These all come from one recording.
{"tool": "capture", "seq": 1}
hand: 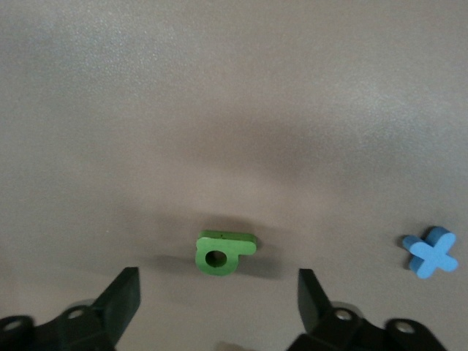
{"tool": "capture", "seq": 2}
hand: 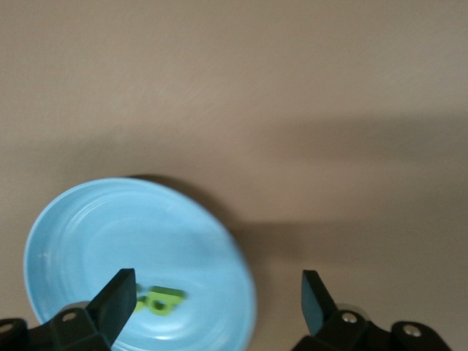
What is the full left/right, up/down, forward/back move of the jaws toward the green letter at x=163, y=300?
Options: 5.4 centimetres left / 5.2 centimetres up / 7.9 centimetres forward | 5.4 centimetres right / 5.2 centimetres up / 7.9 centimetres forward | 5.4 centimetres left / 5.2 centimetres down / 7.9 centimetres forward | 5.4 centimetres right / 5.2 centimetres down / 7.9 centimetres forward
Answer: 5.4 centimetres left / 5.2 centimetres down / 7.9 centimetres forward
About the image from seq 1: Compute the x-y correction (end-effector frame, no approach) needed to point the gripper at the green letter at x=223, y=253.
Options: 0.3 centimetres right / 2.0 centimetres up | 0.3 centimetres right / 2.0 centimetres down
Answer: 0.3 centimetres right / 2.0 centimetres up
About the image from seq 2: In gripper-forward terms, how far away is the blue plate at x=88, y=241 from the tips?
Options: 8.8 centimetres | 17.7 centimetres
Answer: 8.8 centimetres
